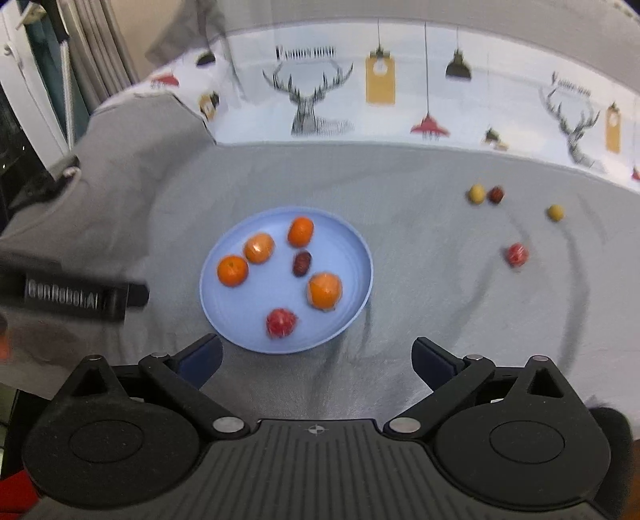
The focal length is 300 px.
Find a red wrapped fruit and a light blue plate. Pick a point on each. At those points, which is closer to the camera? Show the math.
Red wrapped fruit: pixel (281, 322), depth: about 29.4 cm
Light blue plate: pixel (228, 308), depth: about 33.2 cm
Depths: 29.4 < 33.2
Answer: red wrapped fruit
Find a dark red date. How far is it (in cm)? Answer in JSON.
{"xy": [496, 194], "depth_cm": 39.1}
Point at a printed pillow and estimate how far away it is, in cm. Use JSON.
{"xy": [380, 88], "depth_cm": 53.0}
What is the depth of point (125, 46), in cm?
65.7
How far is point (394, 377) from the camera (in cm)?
27.0
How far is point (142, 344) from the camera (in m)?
0.31
